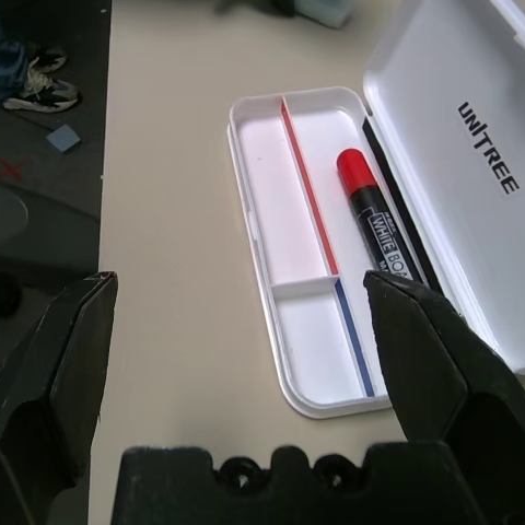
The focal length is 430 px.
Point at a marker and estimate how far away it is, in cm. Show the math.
Pixel: (387, 248)
Endpoints: (360, 226), (389, 212)
Apparent size = sqrt((389 - 360)^2 + (226 - 212)^2) = 32 px
True size ≈ 1.7 cm
Distance = focal length * true size / apparent size = 430 * 1.7 / 32 = 22.8 cm
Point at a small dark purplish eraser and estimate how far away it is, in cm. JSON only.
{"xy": [65, 139], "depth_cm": 129.0}
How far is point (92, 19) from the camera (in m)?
1.599
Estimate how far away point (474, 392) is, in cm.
7.5
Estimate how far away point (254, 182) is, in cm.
25.8
